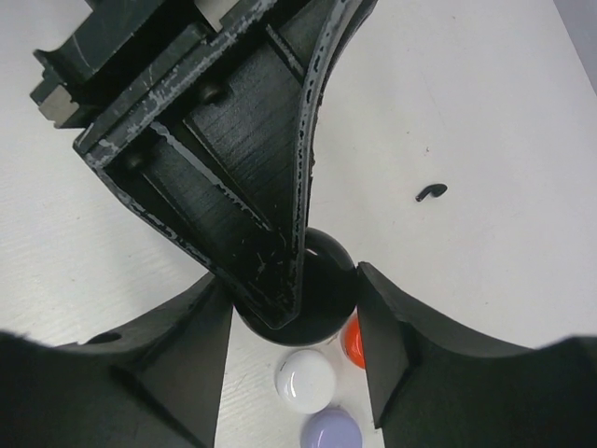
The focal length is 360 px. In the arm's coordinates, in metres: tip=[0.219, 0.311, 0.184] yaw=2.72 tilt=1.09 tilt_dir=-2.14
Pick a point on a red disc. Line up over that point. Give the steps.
Red disc: at (353, 345)
Going straight down, the gripper lands at: (296, 269)
Error right in the picture: about 0.092 m
Error up in the picture: about -0.052 m
Picture right, in the arm's axes = (cos(yaw), sin(yaw)) = (cos(2.72), sin(2.72)) = (-0.912, 0.409)
Picture up, in the arm's axes = (-sin(yaw), cos(yaw)) = (-0.409, -0.912)
Move = error right * picture right + error up * picture up = 0.092 * (-0.912, 0.409) + (-0.052) * (-0.409, -0.912) = (-0.063, 0.085) m
Target = tip + move = (0.219, 0.311) + (-0.063, 0.085) = (0.156, 0.396) m
Length of the move = sqrt((-0.063)^2 + 0.085^2) = 0.106 m
Lined up before moving (within 0.02 m)? 0.106 >= 0.02, so no
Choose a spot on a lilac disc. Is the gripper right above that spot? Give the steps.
Lilac disc: at (332, 428)
Going straight down, the gripper lands at: (296, 269)
Error right in the picture: about 0.073 m
Error up in the picture: about -0.115 m
Picture right, in the arm's axes = (cos(yaw), sin(yaw)) = (cos(2.72), sin(2.72)) = (-0.912, 0.409)
Picture up, in the arm's axes = (-sin(yaw), cos(yaw)) = (-0.409, -0.912)
Move = error right * picture right + error up * picture up = 0.073 * (-0.912, 0.409) + (-0.115) * (-0.409, -0.912) = (-0.020, 0.135) m
Target = tip + move = (0.219, 0.311) + (-0.020, 0.135) = (0.199, 0.446) m
Length of the move = sqrt((-0.020)^2 + 0.135^2) = 0.136 m
Lined up (within 0.02 m)? 0.136 >= 0.02, so no
